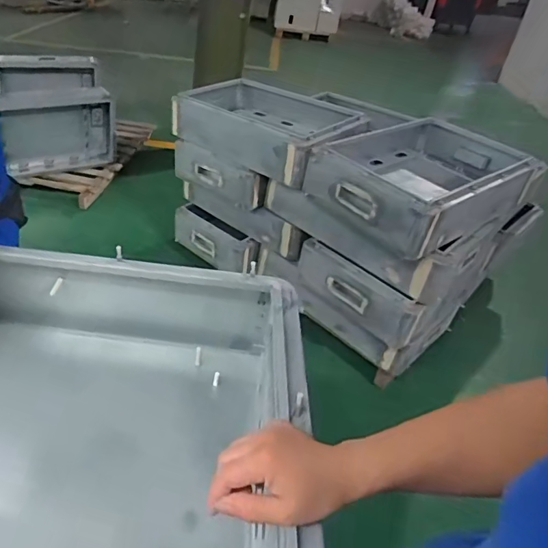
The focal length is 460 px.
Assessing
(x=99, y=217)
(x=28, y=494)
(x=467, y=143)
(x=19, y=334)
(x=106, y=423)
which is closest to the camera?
(x=28, y=494)

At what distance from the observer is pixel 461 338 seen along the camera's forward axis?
1.792 meters

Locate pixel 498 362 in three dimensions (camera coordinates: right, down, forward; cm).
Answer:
(76.5, 29.1, 180.3)

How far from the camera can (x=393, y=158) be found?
1693 millimetres

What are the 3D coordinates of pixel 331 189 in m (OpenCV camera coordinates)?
(0.157, -0.247, 1.322)

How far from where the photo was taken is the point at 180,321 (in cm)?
72.3

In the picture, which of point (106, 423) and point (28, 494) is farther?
point (106, 423)

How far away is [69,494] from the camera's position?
502 mm

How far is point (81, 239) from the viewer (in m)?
2.194

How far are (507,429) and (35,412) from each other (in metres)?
0.504

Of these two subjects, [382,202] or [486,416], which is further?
[382,202]

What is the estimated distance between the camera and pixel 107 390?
24.13 inches

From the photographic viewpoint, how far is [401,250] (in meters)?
1.271

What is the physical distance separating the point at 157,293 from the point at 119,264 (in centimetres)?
8.5

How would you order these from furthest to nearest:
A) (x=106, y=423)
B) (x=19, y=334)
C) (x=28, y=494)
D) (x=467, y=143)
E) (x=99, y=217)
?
(x=99, y=217) → (x=467, y=143) → (x=19, y=334) → (x=106, y=423) → (x=28, y=494)

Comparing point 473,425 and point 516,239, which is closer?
point 473,425

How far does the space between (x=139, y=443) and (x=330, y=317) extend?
111.6 cm

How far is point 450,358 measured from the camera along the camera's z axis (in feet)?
5.800

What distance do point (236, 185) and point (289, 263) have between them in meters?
0.343

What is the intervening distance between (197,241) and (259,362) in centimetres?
126.1

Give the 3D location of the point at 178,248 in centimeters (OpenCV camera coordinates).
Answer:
(-43.1, -12.0, 201.0)

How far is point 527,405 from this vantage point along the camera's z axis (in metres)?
0.417

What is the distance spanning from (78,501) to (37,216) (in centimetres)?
193.9
